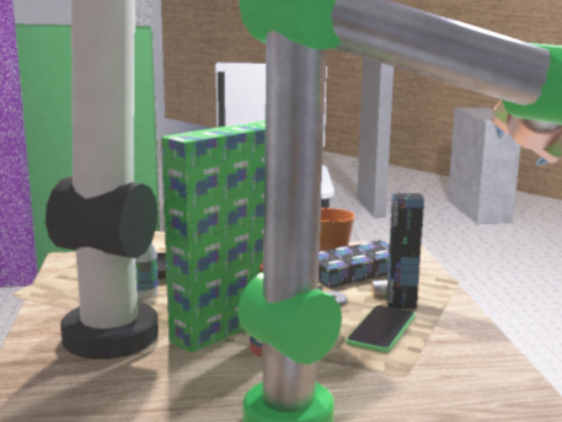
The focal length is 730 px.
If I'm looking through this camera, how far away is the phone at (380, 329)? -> 43.3 inches
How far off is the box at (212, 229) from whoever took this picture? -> 40.3 inches
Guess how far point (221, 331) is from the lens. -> 42.6 inches
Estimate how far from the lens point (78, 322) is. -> 41.7 inches
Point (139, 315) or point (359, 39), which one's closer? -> Point (359, 39)
